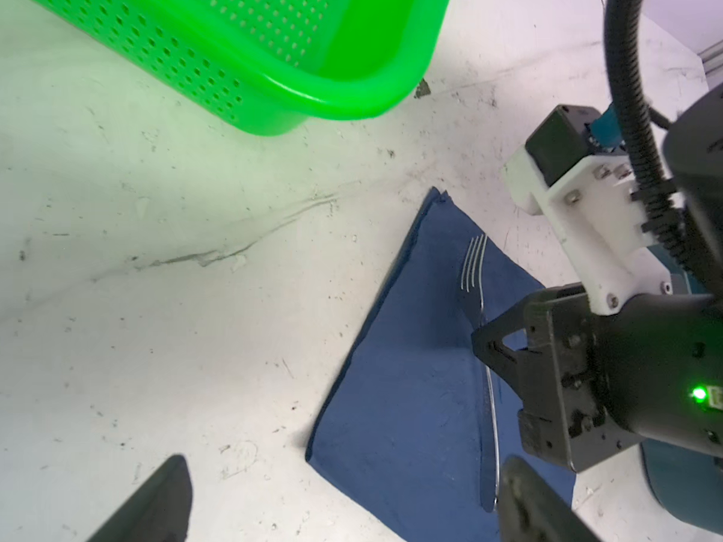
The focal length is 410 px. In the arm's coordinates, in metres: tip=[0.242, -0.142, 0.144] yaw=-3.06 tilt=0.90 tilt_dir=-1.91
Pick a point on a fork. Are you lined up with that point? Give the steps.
Fork: pixel (470, 293)
Where the gripper would land if lowered straight down: (225, 440)
Error right in the picture ≈ 0.166 m
Error up in the picture ≈ 0.086 m
Picture right, in the arm's axes = (cos(yaw), sin(yaw)) = (cos(-3.06), sin(-3.06)) = (-0.997, -0.082)
Picture up, in the arm's axes = (-sin(yaw), cos(yaw)) = (0.082, -0.997)
Move = error right · picture right + error up · picture up = 0.166 · (-0.997, -0.082) + 0.086 · (0.082, -0.997) = (-0.158, -0.099) m
New position = tip + move = (0.242, -0.142) + (-0.158, -0.099) = (0.084, -0.241) m
Distance to move = √((-0.158)² + (-0.099)²) = 0.186 m
Lined up (within 0.02 m)? 0.186 ≥ 0.02, so no
